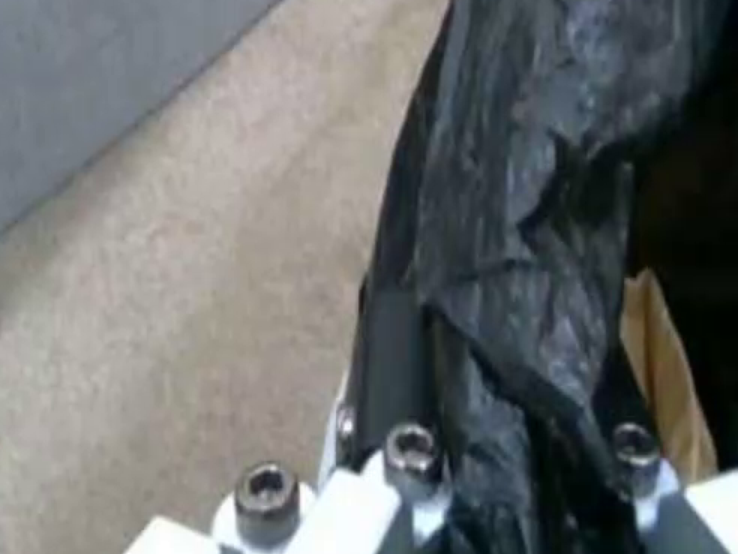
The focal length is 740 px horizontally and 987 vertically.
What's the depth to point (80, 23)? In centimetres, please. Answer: 53 cm
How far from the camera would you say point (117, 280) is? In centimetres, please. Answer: 55 cm
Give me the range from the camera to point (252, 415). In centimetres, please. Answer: 50 cm
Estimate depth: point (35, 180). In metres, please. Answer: 0.56 m
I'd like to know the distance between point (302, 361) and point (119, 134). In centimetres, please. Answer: 22 cm
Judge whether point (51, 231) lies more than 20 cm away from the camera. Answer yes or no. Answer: Yes
